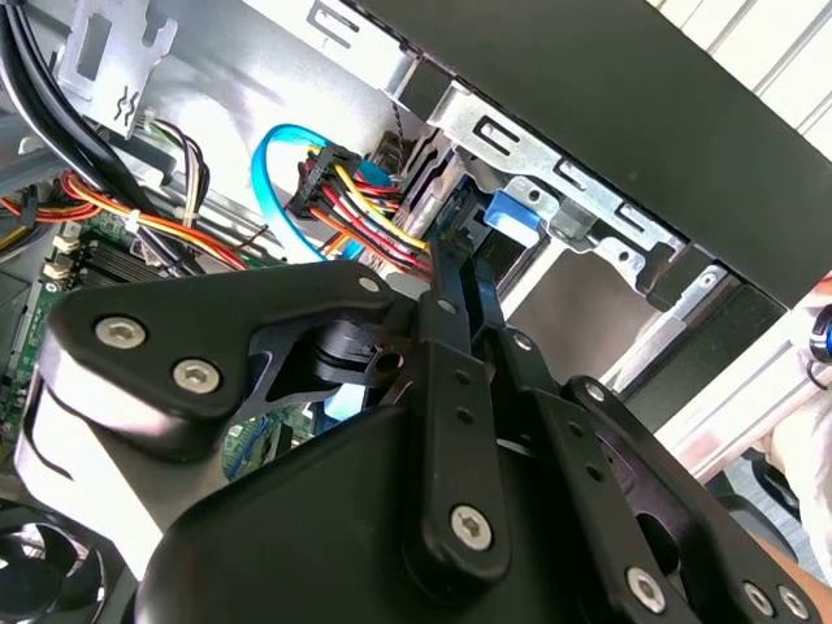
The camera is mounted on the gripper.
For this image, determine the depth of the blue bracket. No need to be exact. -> 15 cm
